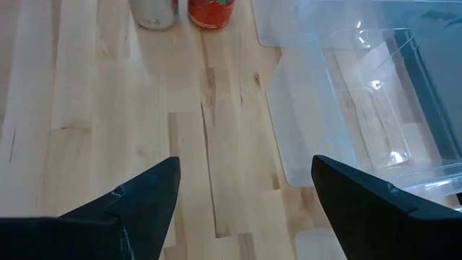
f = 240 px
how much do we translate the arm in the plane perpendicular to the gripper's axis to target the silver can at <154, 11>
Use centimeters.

Approximately 10.6 centimeters to the left and 9.0 centimeters up.

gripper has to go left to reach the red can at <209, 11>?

Yes

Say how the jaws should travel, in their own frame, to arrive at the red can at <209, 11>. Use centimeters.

In the gripper's frame, the offset from the fingertips to the red can at <209, 11> is 3.7 centimeters to the left, 9.1 centimeters up and 24.6 centimeters forward.

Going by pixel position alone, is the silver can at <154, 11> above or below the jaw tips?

The silver can at <154, 11> appears above the jaw tips in the image.

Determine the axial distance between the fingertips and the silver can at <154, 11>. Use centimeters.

About 23.4 centimeters.

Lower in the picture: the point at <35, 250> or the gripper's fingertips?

In the picture, the point at <35, 250> appears lower than the gripper's fingertips.

